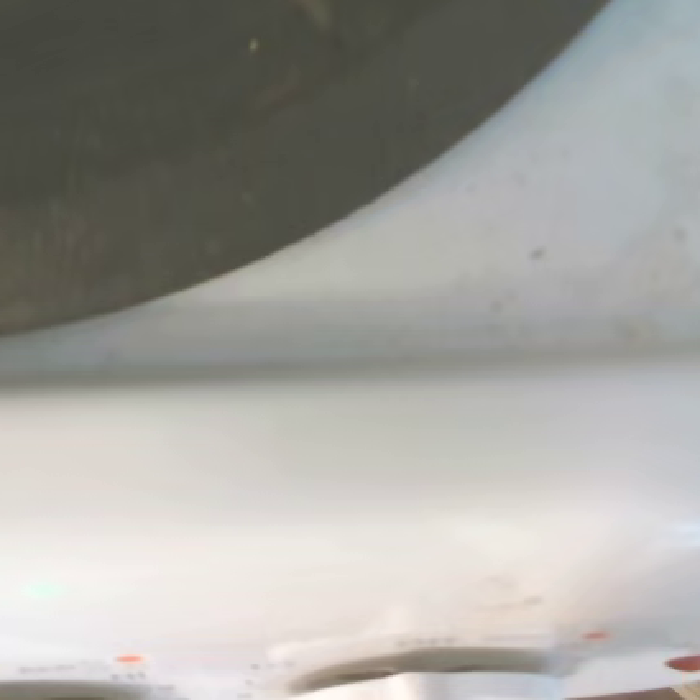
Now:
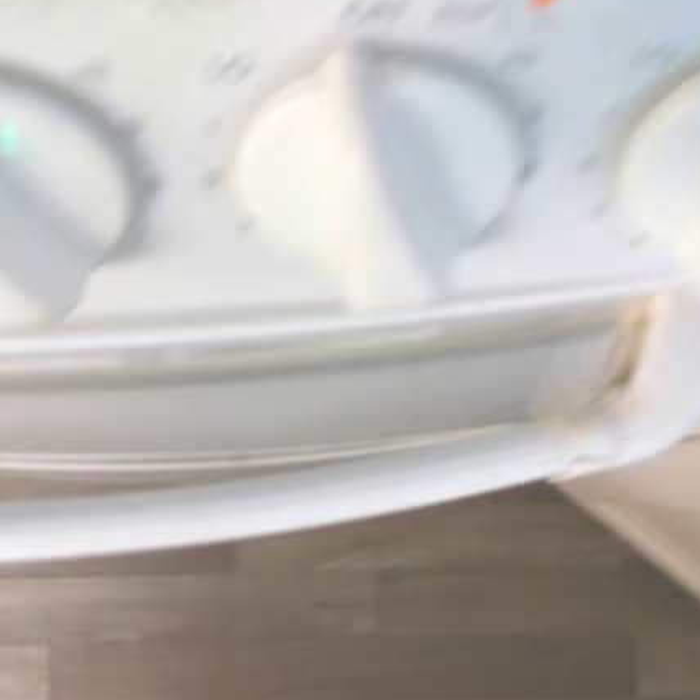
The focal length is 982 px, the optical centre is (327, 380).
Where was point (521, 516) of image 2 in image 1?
hidden
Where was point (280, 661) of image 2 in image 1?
hidden
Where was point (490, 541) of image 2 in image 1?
hidden
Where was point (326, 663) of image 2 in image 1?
hidden
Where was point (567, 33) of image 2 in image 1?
[137, 677]
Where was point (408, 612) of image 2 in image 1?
hidden
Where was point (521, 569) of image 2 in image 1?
hidden
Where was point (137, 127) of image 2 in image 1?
out of view
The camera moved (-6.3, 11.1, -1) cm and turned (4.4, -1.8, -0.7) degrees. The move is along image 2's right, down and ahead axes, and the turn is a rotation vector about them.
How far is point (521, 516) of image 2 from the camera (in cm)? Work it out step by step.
In image 1: hidden, so can't triangulate
Depth ≈ 102.7 cm
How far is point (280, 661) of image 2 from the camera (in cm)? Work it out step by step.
In image 1: hidden, so can't triangulate
Depth ≈ 101.7 cm
